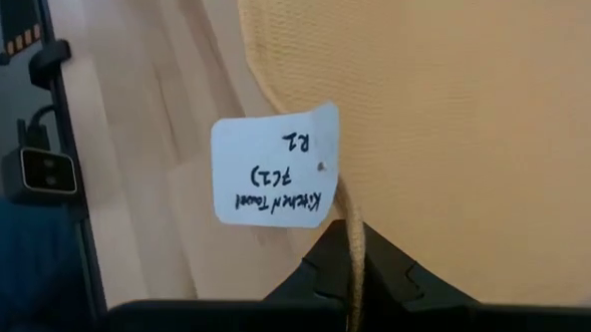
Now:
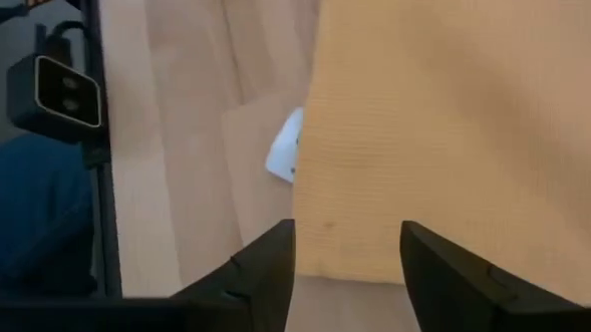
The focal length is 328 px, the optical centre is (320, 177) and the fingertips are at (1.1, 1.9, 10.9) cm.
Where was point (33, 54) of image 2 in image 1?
[18, 148]
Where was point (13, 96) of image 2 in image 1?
[8, 182]
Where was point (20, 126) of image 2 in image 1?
[15, 203]
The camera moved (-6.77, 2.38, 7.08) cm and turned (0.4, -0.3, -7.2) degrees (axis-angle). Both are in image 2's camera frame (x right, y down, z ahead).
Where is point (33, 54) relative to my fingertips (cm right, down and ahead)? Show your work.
Match in image 1: (18, 148)
Lens distortion: small
With the camera's turn undone = (18, 148) rotated by (-0.4, 0.3, 7.2) degrees = (27, 113)
Disparity in y = 113 - 54 = 59 px
Pixels from centre = 113 - 177 = -64 px
Depth = (focal length × move down - pixels from centre × move ahead) / disparity = (328 × 2.38 - (-64) × 7.08) / 59 = (780.64 - (-453.12)) / 59 = 1233.76 / 59 = 20.9 cm
Right of the camera ≈ -18.6 cm
Down from the camera ≈ -7.9 cm
Offset = (right, down, depth) - fingertips = (-18.6, -7.9, 20.9) - (1.1, 1.9, 10.9) = (-19.7, -9.8, 10.0) cm
Is that point where the fingertips would close? no
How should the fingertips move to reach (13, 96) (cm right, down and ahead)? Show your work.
Match in image 1: (8, 182)
Lens distortion: small
With the camera's turn undone = (8, 182) rotated by (-0.4, 0.3, 7.2) degrees = (13, 145)
Disparity in y = 145 - 96 = 49 px
Pixels from centre = 145 - 177 = -32 px
Depth = (focal length × move down - pixels from centre × move ahead) / disparity = (328 × 2.38 - (-32) × 7.08) / 49 = (780.64 - (-226.56)) / 49 = 1007.2 / 49 = 20.6 cm
Right of the camera ≈ -19.6 cm
Down from the camera ≈ -5.1 cm
Offset = (right, down, depth) - fingertips = (-19.6, -5.1, 20.6) - (1.1, 1.9, 10.9) = (-20.7, -7.0, 9.7) cm
Is that point where the fingertips would close? no
